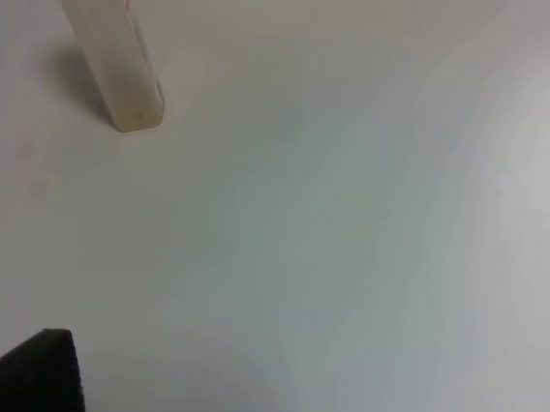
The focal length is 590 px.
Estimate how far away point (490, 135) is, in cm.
48.7
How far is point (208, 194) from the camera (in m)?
0.443
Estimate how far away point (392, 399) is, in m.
0.358
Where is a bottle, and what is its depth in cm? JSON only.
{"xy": [104, 24], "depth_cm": 39.1}
